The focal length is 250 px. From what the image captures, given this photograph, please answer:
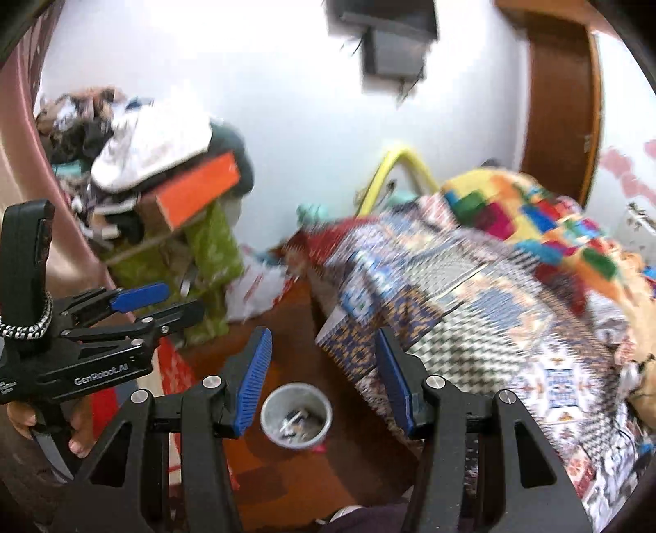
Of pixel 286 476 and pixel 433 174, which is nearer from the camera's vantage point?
pixel 286 476

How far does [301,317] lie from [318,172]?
72.0cm

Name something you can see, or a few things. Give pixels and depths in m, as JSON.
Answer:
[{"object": "bin", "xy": [296, 416], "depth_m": 0.706}]

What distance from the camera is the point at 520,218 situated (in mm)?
653

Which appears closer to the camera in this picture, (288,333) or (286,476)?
(286,476)

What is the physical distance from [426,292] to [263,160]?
0.927 m

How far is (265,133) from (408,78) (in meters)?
0.846

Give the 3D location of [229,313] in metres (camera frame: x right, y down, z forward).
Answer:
(-0.392, 0.182, 1.040)

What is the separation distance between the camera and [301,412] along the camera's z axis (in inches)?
28.22

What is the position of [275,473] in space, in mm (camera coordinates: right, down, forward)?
(-136, 617, 582)

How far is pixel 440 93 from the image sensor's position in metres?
1.215

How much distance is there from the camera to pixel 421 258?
0.564m

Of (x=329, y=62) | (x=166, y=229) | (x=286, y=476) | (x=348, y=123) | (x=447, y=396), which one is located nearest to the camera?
(x=447, y=396)

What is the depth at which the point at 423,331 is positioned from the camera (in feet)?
1.436

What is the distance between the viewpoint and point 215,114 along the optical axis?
0.847 metres

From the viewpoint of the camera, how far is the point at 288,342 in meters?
0.979

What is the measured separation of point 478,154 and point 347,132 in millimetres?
1361

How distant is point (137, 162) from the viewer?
48.1 cm
